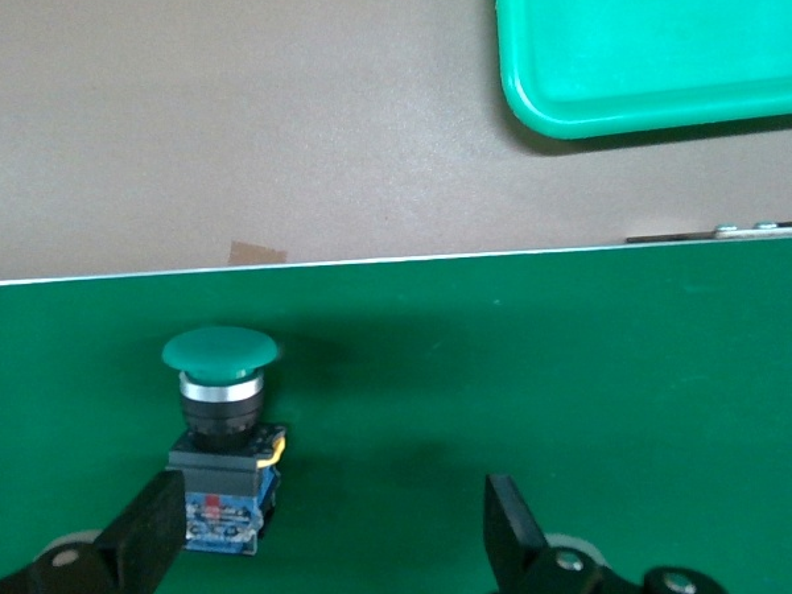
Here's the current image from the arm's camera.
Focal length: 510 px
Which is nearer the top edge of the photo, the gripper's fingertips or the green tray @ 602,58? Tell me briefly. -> The green tray @ 602,58 is nearer the top of the photo than the gripper's fingertips.
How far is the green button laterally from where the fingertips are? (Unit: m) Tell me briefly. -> For the green button: 0.043 meters to the left.
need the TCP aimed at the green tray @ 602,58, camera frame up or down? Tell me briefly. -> Up, in the camera frame.
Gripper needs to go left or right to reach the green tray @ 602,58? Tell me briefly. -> Right!
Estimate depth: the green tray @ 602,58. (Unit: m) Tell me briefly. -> Estimated at 0.246 meters.
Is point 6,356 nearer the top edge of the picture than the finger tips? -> Yes.
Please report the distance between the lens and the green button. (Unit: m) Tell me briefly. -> About 0.176 meters.
